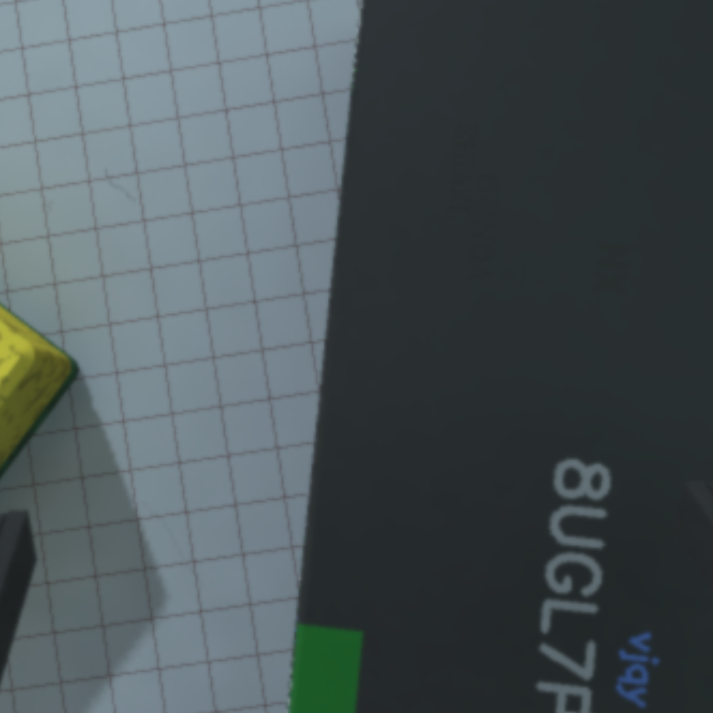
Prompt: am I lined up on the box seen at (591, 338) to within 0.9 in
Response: no

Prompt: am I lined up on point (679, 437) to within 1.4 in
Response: no

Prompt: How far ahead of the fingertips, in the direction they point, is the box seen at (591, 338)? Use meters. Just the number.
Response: 0.031

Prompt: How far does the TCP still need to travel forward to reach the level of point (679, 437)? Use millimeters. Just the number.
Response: 23

